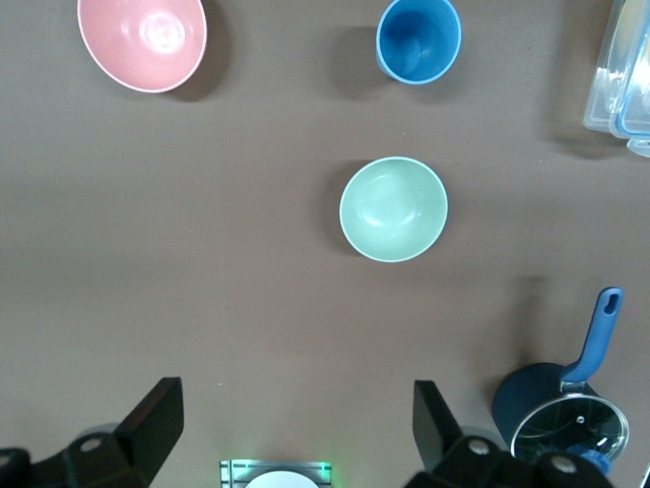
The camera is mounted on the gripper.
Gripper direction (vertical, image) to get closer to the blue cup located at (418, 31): up.
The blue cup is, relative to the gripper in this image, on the right.
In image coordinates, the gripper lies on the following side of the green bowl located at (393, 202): left.
